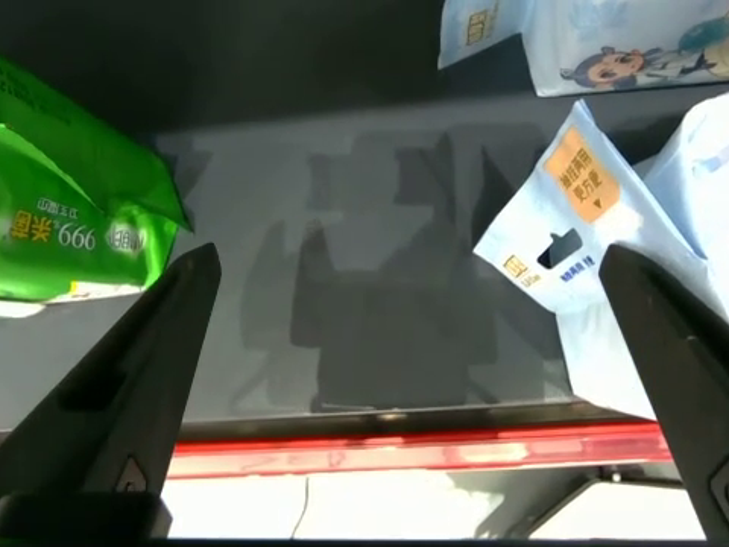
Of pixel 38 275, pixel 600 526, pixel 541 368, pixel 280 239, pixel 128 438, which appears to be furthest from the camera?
pixel 600 526

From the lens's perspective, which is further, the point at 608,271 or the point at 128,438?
the point at 608,271

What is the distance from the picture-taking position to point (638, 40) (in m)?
0.172

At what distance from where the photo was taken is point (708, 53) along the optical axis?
18.1cm

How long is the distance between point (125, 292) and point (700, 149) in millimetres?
212

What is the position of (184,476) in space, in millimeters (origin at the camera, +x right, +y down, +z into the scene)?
(-76, 87, 213)

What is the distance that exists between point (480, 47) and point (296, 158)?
0.096 meters

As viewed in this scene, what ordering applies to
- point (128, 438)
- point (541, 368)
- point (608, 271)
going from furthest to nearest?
point (541, 368) > point (608, 271) > point (128, 438)

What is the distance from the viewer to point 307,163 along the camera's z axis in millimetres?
225

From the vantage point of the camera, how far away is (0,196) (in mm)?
139

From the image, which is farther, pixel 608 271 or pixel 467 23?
pixel 467 23

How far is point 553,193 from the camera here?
13.5 cm

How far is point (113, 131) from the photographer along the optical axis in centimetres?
20.1

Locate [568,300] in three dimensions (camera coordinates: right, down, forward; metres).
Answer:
(0.070, 0.009, 0.167)

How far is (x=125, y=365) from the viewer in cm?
8.9

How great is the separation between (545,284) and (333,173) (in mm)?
104

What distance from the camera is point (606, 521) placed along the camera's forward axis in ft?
2.683

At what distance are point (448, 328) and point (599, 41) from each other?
0.119 metres

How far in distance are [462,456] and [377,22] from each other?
19.9 centimetres

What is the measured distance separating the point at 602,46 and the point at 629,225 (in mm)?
101

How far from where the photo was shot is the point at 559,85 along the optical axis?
207 millimetres

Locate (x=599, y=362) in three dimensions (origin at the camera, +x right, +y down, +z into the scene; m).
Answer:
(0.075, 0.028, 0.156)
